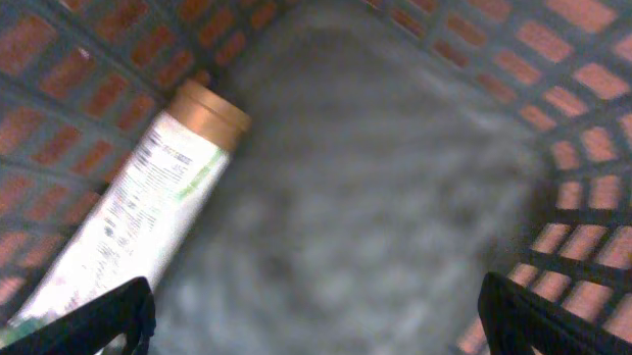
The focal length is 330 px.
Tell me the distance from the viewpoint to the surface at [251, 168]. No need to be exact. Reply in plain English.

The surface at [251, 168] has a depth from the camera of 0.24 metres.

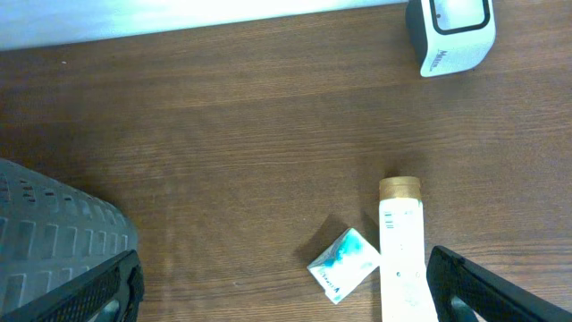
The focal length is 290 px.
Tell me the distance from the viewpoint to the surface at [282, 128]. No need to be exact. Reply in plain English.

The surface at [282, 128] has a depth from the camera of 0.42 metres.

